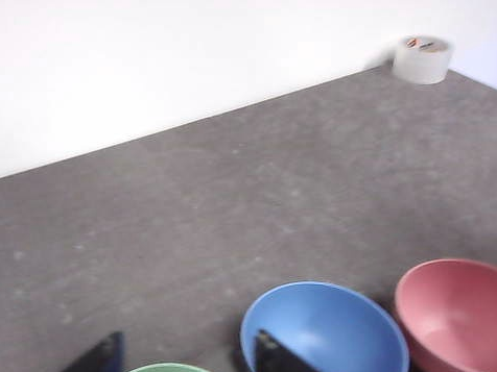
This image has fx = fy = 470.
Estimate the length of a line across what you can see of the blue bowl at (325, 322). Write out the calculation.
Real size ≈ 15.2 cm
Edge pixels: (245, 315), (408, 360)
Apparent size = sqrt((408 - 245)^2 + (360 - 315)^2) = 169 px
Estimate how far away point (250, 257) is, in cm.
63.2
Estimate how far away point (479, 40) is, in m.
1.136
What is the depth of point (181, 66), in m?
0.824
